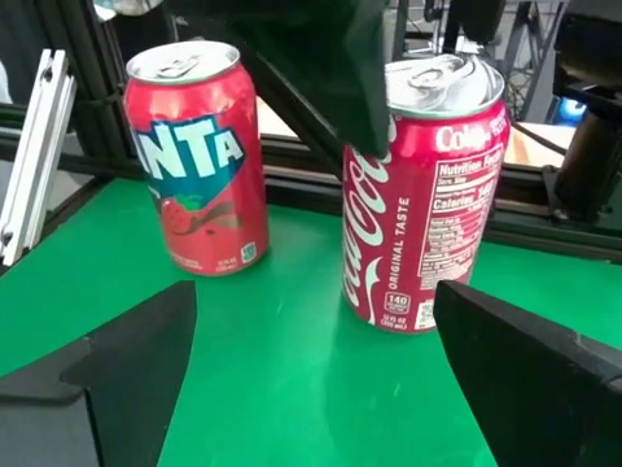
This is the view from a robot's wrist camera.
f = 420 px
- What size is the Coke can located at (424, 206) along its longest edge?
- 0.130 m.
- What size is the Fanta can located at (197, 155) along its longest edge?
- 0.127 m.
- teleop here, will the Coke can located at (424, 206) fit between the pads at 0.1 m open? Reply YES or NO.
- YES.
